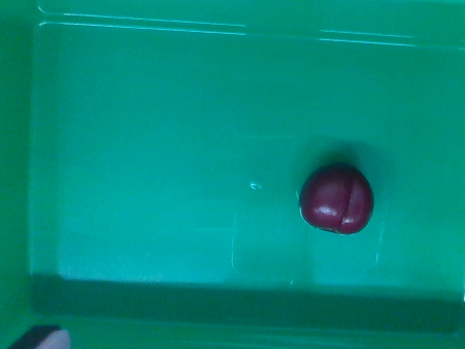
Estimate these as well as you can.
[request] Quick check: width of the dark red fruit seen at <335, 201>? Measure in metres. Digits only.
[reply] 0.052
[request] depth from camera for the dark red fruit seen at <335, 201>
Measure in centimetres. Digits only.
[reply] 44.8
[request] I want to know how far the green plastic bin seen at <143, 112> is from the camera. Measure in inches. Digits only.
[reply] 18.8
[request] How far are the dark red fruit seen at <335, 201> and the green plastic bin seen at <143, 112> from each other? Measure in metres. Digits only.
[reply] 0.159
